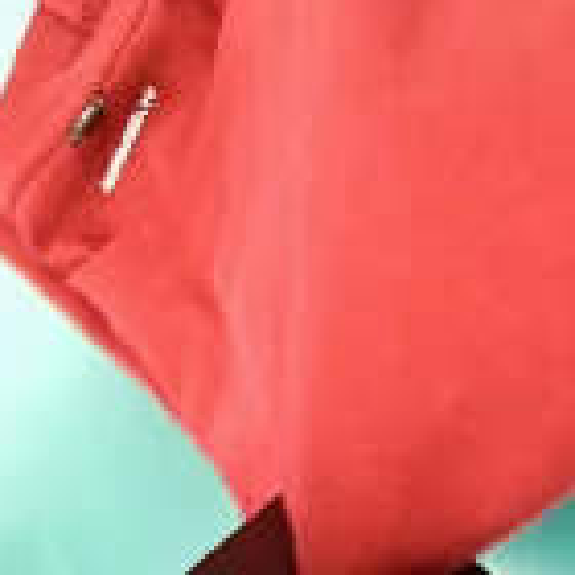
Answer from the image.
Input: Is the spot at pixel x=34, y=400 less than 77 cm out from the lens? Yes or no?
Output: Yes
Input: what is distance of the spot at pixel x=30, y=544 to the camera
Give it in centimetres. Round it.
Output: 40 cm
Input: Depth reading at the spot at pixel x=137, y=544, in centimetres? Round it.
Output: 37 cm
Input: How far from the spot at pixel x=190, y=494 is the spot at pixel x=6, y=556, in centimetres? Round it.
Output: 10 cm
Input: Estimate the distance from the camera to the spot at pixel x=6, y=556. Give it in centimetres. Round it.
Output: 41 cm
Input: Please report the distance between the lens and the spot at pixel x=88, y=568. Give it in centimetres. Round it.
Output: 39 cm
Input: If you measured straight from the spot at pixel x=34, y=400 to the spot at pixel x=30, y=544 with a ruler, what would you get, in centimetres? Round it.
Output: 6 cm
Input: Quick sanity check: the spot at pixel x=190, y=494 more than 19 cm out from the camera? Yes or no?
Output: Yes
